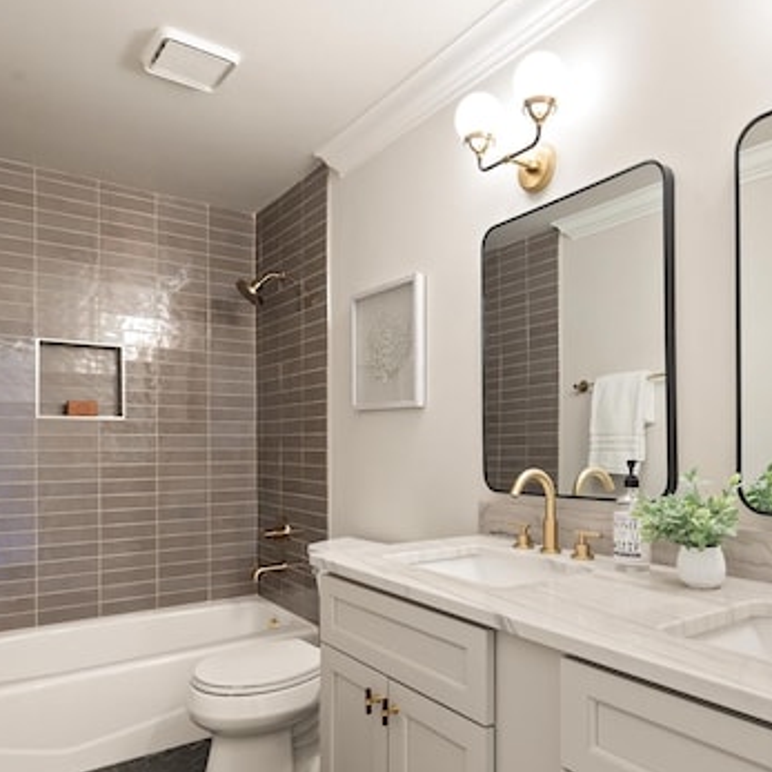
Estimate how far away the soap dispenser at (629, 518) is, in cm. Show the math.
Opposite edges: (626, 460), (637, 561)
True size ~ 22.6 cm
Apparent size = sqrt((637 - 626)**2 + (561 - 460)**2) = 102 px
Focal length ~ 670 px
Distance = focal length * true size / apparent size = 670 * 22.6 / 102 = 148.5 cm
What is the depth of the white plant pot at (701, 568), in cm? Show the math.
Opposite edges: (675, 568), (727, 568)
True size ~ 9.9 cm
Apparent size = 727 - 675 = 52 px
Distance = focal length * true size / apparent size = 670 * 9.9 / 52 = 127.6 cm
